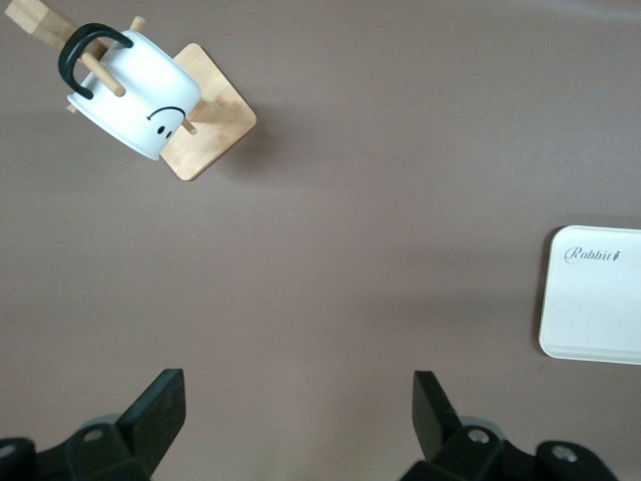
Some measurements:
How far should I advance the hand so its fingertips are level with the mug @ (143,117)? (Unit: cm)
The mug @ (143,117) is 20.9 centimeters ahead.
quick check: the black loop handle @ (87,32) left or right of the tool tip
Left.
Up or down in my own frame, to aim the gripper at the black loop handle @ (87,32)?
It's up.
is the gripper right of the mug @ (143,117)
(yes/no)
Yes.
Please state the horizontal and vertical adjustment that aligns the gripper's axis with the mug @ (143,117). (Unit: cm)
It's 15.7 centimeters to the left and 16.3 centimeters up in the gripper's frame.
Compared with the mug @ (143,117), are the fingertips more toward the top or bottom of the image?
The fingertips are closer to the bottom edge than the mug @ (143,117).
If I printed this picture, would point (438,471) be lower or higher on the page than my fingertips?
Point (438,471) is lower in the picture.
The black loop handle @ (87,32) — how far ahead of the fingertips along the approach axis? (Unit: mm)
Still 165 millimeters.
